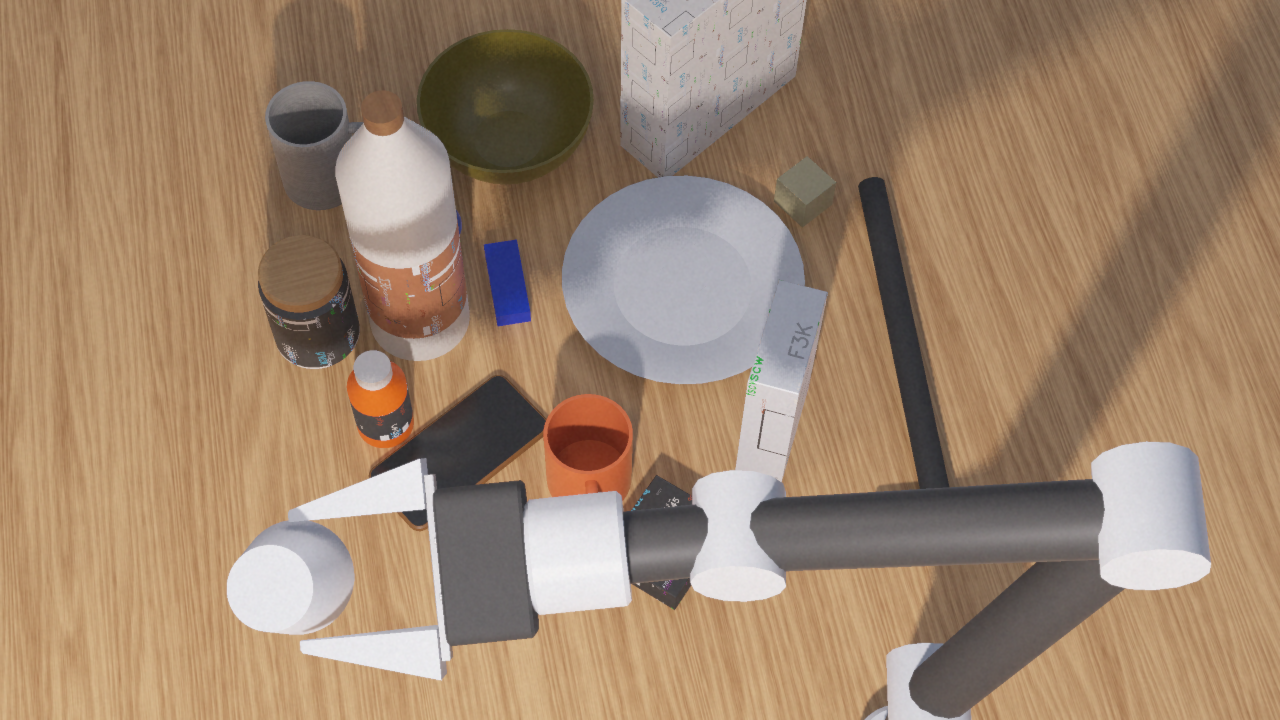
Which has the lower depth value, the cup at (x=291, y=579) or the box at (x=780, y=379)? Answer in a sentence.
The cup is closest.

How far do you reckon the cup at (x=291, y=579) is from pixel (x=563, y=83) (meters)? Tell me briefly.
Best guess: 0.74 m.

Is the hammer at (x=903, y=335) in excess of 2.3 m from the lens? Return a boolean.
false

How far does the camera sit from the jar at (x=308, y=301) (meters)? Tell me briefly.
1.50 m from the camera.

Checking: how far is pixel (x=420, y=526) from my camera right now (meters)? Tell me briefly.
Looks like 1.52 m.

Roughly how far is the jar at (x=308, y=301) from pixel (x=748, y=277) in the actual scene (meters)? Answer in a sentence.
I get 0.40 m.

